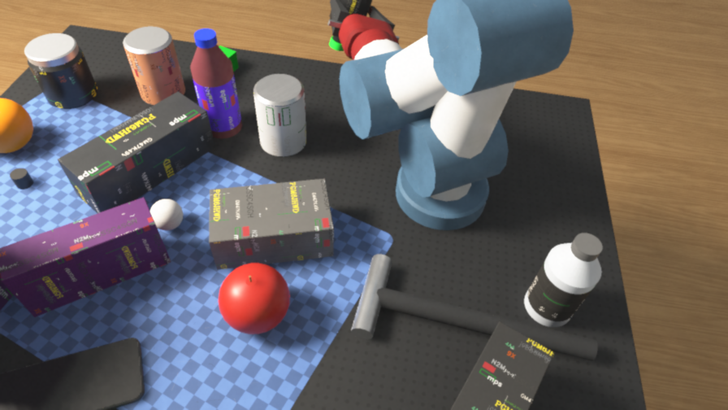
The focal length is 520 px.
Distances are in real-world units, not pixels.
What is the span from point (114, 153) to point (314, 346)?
0.377m

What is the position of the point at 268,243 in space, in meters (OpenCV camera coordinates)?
(-0.121, 0.049, 0.662)

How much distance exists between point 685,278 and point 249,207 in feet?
4.872

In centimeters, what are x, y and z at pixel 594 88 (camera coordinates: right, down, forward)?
(97.5, -49.3, 220.3)

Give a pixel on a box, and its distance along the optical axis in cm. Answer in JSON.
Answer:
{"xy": [270, 224], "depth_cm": 66.1}

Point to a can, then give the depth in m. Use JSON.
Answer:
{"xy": [153, 63], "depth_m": 0.822}

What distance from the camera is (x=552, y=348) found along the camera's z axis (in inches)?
24.57

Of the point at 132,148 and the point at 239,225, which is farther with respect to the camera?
the point at 132,148

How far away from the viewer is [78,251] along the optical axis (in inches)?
23.40

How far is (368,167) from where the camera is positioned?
82.1 centimetres

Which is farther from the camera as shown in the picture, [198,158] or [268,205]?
[198,158]

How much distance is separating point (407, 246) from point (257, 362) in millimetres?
253

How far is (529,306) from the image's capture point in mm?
665

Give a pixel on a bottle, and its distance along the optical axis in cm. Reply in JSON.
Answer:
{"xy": [565, 281], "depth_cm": 58.9}

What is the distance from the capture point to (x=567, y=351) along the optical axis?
621 mm

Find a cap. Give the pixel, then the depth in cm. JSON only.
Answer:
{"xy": [21, 178], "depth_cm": 74.2}

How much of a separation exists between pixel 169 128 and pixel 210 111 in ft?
0.265

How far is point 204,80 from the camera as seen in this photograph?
0.759 metres

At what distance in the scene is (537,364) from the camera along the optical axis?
0.521 metres

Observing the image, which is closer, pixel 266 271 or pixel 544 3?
pixel 544 3

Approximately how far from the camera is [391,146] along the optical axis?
855 millimetres
